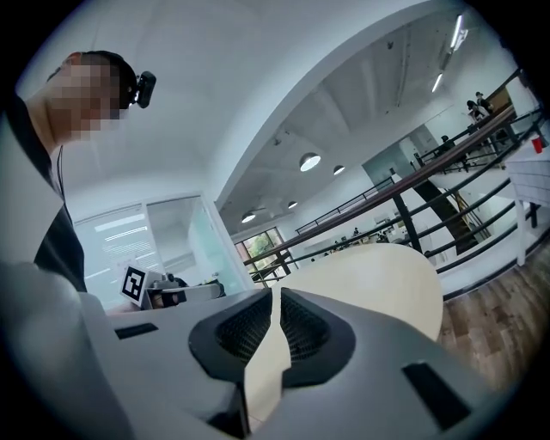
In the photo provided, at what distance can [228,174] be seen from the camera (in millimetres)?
1659

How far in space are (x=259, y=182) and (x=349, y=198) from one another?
428.2cm

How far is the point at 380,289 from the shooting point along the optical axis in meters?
0.34

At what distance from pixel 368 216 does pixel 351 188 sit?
1.52m

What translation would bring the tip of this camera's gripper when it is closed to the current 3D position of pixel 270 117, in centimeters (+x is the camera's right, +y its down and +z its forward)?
(-4.4, -107.3, 94.6)

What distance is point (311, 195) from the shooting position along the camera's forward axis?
21.854 feet

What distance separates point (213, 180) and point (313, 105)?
10.574 feet

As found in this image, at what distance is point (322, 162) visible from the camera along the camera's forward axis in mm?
5708

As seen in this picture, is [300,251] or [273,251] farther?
[300,251]

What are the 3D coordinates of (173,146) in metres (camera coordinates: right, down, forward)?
(-1.902, -1.408, 1.822)

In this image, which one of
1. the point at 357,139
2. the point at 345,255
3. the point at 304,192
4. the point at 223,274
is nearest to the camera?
the point at 345,255

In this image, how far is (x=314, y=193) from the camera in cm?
660.9

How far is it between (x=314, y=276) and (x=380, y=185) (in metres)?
6.38

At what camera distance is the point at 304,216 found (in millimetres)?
7164

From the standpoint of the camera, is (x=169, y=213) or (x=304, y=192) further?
(x=304, y=192)

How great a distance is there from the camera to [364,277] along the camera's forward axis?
0.46m

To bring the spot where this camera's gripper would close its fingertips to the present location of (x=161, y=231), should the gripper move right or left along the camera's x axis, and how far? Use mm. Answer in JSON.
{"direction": "left", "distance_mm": 1542}

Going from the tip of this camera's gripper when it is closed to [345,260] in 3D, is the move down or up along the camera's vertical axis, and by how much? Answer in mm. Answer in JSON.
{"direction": "down", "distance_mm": 185}

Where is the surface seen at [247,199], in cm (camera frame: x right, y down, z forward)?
(-111.4, -90.2, 509.7)

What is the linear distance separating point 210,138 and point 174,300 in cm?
240.0

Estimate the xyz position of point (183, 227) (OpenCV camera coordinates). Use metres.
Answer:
(-1.357, 0.076, 1.670)

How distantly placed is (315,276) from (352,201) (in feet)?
20.08

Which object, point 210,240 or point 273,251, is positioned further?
point 210,240

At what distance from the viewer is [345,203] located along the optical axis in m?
5.83

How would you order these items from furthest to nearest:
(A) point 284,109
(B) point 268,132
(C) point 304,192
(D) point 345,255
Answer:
(C) point 304,192, (B) point 268,132, (A) point 284,109, (D) point 345,255

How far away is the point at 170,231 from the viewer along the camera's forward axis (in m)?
1.51

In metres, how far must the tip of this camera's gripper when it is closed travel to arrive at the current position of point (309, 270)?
0.89
